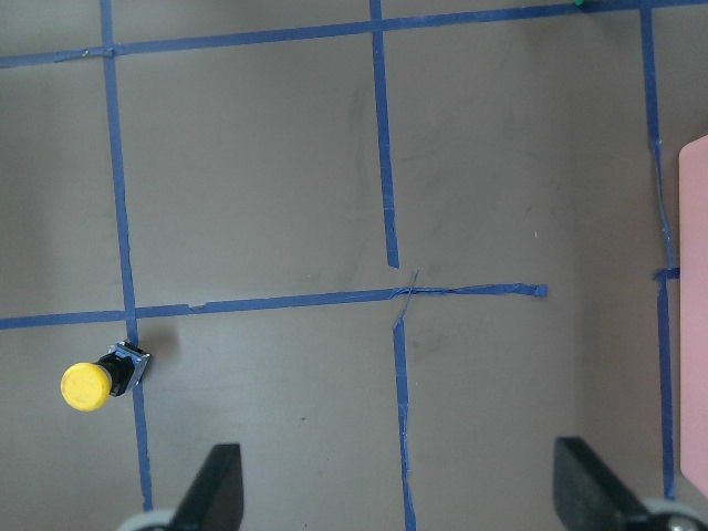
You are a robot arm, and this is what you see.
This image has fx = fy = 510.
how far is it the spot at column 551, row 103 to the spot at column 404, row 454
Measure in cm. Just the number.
33.8
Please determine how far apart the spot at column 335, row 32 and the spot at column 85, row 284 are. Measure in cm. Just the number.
31.9
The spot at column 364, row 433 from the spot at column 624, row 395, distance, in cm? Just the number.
23.6
